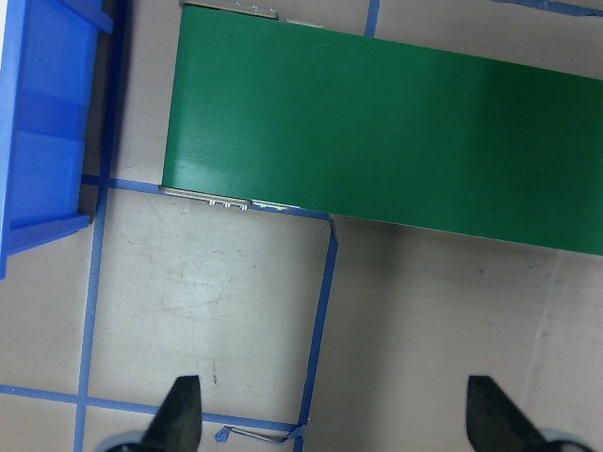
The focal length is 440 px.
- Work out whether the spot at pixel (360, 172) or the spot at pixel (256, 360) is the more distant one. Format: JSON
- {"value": "spot at pixel (256, 360)"}
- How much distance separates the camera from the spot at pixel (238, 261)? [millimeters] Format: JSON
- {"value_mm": 458}
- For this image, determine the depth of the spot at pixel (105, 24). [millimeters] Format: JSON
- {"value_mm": 402}
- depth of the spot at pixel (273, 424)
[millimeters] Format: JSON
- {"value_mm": 484}
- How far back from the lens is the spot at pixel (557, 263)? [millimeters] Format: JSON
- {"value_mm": 468}
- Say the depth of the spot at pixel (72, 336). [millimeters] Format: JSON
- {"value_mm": 465}
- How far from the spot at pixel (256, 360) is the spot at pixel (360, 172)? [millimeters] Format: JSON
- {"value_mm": 237}
